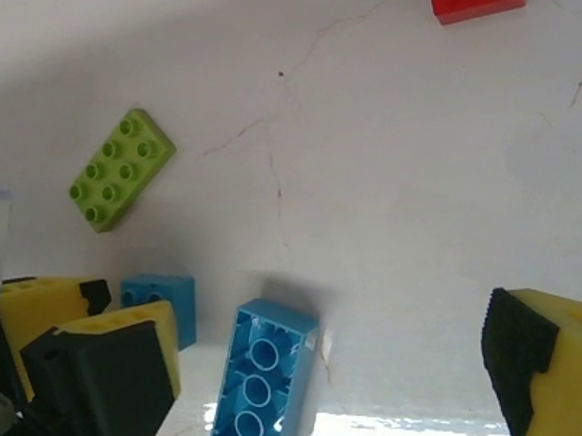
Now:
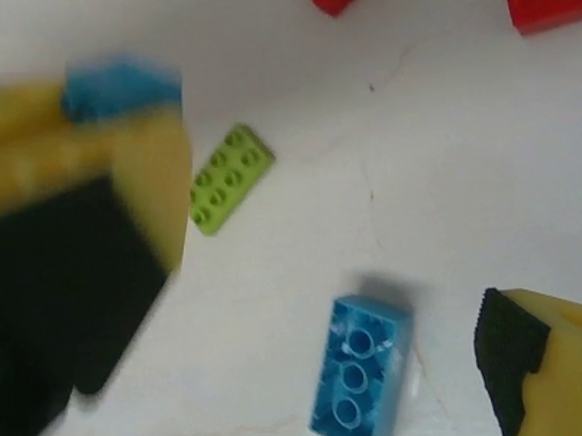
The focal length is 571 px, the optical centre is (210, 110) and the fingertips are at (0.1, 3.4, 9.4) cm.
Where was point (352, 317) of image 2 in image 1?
[255, 326]
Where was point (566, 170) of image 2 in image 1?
[482, 171]
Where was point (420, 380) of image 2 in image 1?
[325, 387]
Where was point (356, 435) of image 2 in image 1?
out of view
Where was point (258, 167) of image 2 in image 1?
[157, 158]
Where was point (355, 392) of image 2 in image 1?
[258, 406]
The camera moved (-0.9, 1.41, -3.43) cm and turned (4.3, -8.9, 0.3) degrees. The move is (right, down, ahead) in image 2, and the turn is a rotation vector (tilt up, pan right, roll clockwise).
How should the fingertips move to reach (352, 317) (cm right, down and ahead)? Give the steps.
Same point in image 1: (255, 326)
Lens distortion: small
Without the rotation = (255, 326) rotated by (-4.3, 8.9, -0.3) degrees = (350, 382)
Parallax in y = 382 - 317 = 65 px
Pixels from centre = 382 - 110 = 272 px
Depth = (focal length × move down - pixels from centre × move ahead) / parallax = (571 × 1.41 - 272 × (-3.43)) / 65 = (805.11 - (-932.96)) / 65 = 1738.07 / 65 = 26.7 cm
Right of the camera = (x - centre x) × depth / focal length = (352 - 210) × 26.7 / 571 = 6.6 cm
Down from the camera = (y - centre y) × depth / focal length = (317 - 110) × 26.7 / 571 = 9.7 cm
Offset = (right, down, depth) - fingertips = (6.6, 9.7, 26.7) - (0.1, 3.4, 9.4) = (6.5, 6.3, 17.3) cm
Between the fingers? no
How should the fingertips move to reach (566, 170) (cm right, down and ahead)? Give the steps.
Same point in image 1: (482, 171)
Lens distortion: small
Without the rotation = (482, 171) rotated by (-4.3, 8.9, -0.3) degrees = (605, 221)
Parallax in y = 221 - 170 = 51 px
Pixels from centre = 221 - 110 = 111 px
Depth = (focal length × move down - pixels from centre × move ahead) / parallax = (571 × 1.41 - 111 × (-3.43)) / 51 = (805.11 - (-380.73)) / 51 = 1185.84 / 51 = 23.3 cm
Right of the camera ≈ 14.7 cm
Down from the camera ≈ 2.5 cm
Offset = (right, down, depth) - fingertips = (14.7, 2.5, 23.3) - (0.1, 3.4, 9.4) = (14.6, -0.9, 13.9) cm
Between the fingers? no
